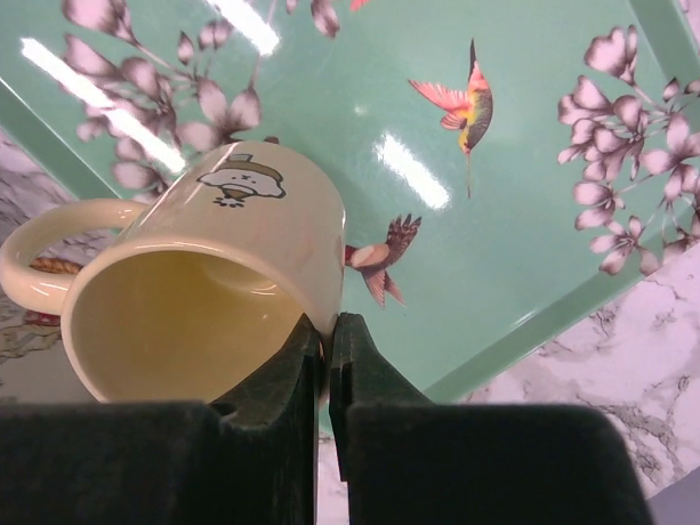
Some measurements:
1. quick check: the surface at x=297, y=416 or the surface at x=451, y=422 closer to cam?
The surface at x=451, y=422, I think.
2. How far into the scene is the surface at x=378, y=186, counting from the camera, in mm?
Looks like 264 mm.
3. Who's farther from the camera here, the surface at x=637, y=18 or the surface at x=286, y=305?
I'd go with the surface at x=637, y=18.
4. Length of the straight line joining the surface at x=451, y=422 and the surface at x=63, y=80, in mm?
It's about 282 mm.
